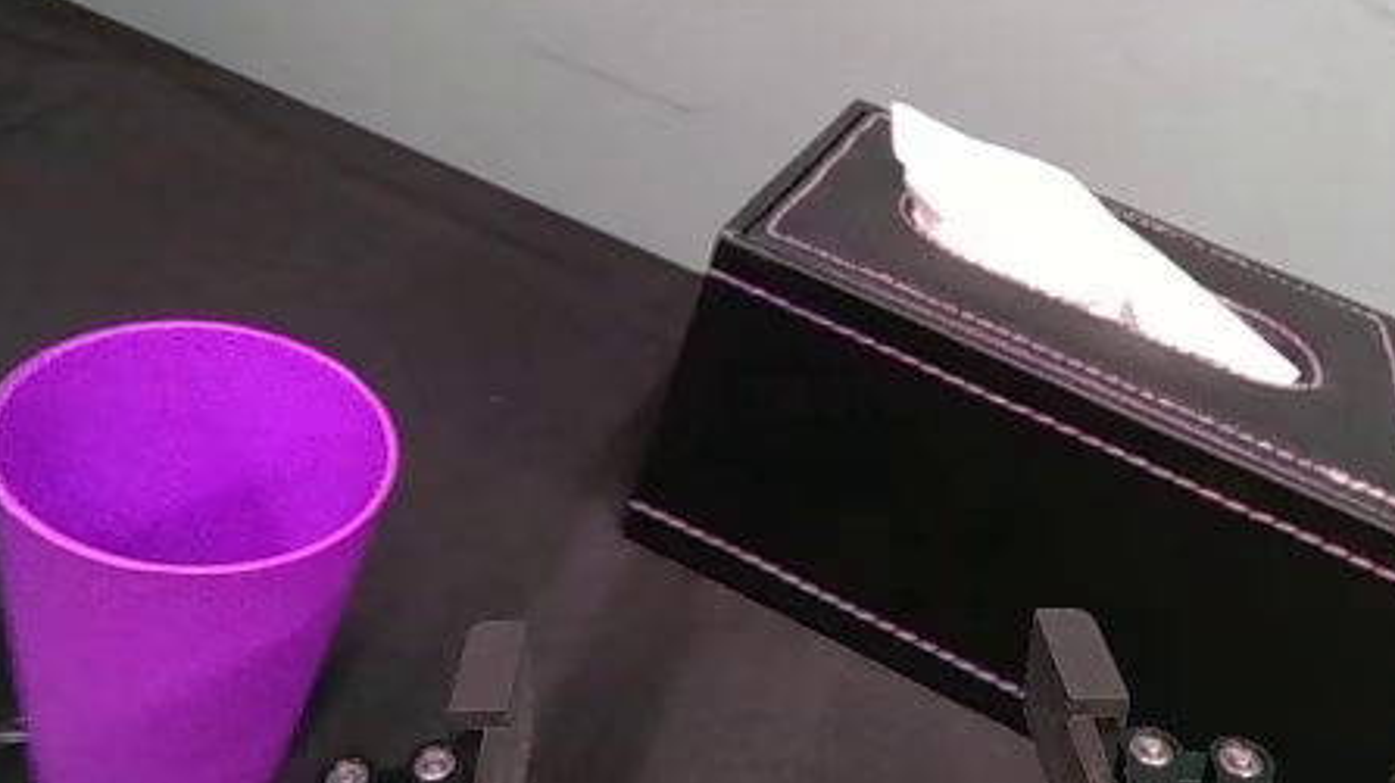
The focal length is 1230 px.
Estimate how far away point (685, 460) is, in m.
0.31
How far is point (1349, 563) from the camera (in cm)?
26.0
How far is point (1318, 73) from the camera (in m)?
0.59
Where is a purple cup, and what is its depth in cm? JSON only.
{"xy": [185, 475], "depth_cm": 23.7}
